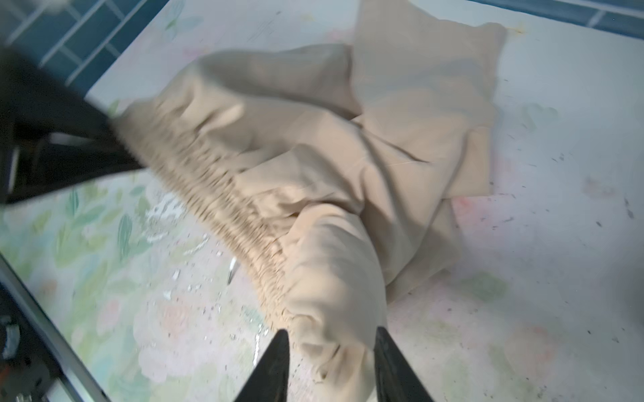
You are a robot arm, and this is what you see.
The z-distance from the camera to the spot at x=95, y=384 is 279 mm.
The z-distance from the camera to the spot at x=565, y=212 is 250 mm.
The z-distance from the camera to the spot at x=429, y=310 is 242 mm.
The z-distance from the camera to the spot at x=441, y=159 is 243 mm.
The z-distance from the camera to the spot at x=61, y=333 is 306 mm.
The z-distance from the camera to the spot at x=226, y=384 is 254 mm.
